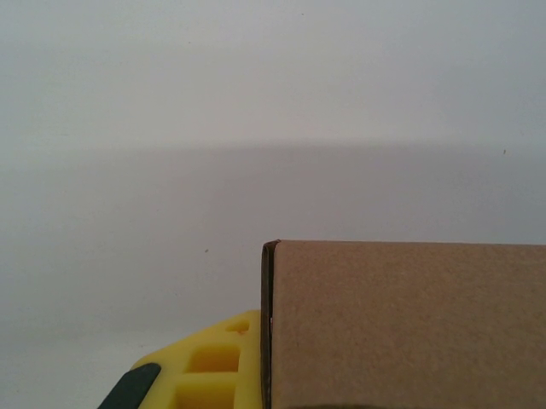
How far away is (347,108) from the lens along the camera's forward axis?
0.895 feet

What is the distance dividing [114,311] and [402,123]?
25.2 centimetres

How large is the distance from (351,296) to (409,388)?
0.068ft

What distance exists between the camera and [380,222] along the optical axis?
0.24m

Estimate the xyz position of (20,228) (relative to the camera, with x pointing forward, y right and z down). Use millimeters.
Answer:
(188, -142, 14)

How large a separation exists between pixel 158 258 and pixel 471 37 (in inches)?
14.79

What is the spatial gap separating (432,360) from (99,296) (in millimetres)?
174

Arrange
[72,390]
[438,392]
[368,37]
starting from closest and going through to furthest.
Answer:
[438,392] → [72,390] → [368,37]

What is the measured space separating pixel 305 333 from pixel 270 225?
153 millimetres

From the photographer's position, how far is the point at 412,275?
0.08 metres

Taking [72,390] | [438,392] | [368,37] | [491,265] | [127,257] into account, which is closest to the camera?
[438,392]

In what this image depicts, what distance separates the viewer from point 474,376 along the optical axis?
61mm

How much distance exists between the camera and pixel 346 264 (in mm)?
81

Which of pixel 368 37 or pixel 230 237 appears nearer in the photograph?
pixel 230 237

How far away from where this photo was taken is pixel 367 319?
2.75 inches

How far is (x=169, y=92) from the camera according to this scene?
24.5cm

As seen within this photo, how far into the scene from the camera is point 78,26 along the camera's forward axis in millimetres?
252

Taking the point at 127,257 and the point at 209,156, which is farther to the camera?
the point at 209,156

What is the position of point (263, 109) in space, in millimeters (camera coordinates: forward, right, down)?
(255, -5, -73)

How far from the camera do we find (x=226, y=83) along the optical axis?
25.8 centimetres

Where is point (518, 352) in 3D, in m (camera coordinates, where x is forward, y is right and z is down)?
(0.065, 0.048, 0.029)

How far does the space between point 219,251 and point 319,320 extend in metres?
0.14

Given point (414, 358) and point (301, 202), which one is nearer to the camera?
point (414, 358)
